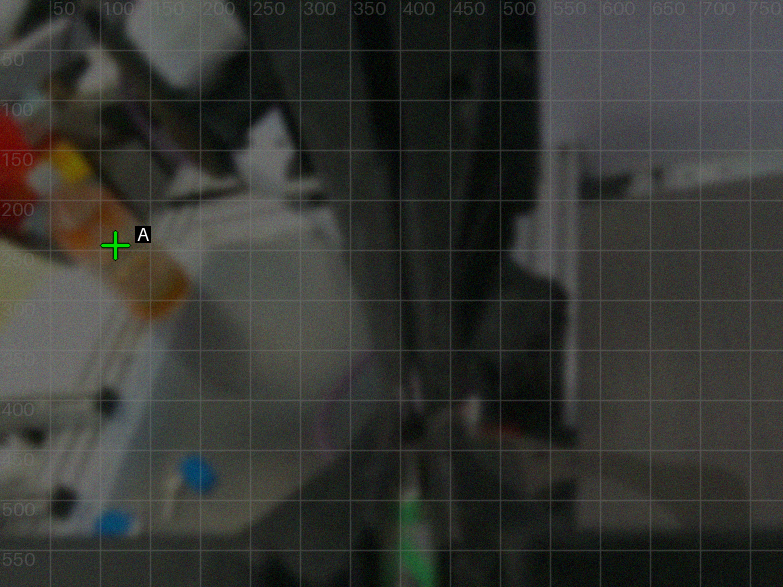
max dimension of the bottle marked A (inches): 8.0
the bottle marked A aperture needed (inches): 3.1
